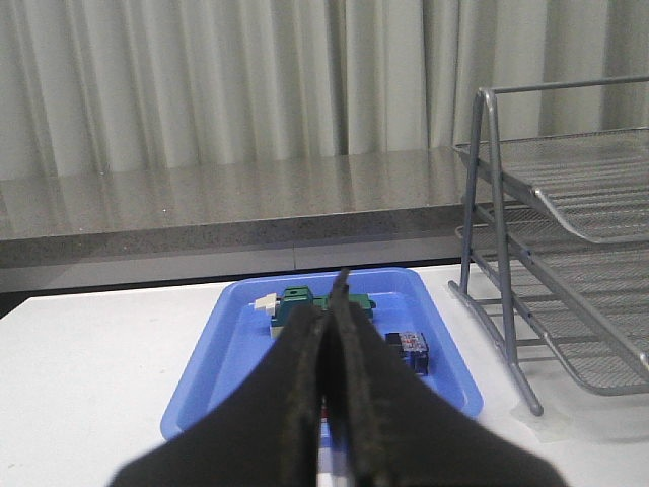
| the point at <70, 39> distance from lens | 123.2 cm |
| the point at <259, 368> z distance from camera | 8.9 cm |
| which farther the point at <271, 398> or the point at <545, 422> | the point at <545, 422> |
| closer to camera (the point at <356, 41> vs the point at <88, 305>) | the point at <88, 305> |
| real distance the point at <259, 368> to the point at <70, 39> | 138.1 cm |
